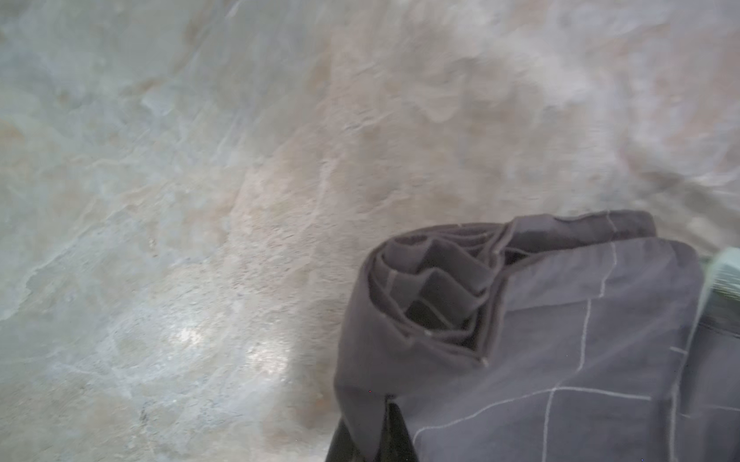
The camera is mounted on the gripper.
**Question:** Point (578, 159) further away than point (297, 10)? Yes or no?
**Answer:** Yes

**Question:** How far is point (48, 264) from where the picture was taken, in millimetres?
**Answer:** 178 mm

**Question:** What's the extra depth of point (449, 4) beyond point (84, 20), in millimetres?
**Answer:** 38 mm

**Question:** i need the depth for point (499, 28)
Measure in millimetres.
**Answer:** 212 mm

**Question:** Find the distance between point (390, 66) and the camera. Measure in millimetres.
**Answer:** 201 mm

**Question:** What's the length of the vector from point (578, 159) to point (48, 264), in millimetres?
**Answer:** 373 mm

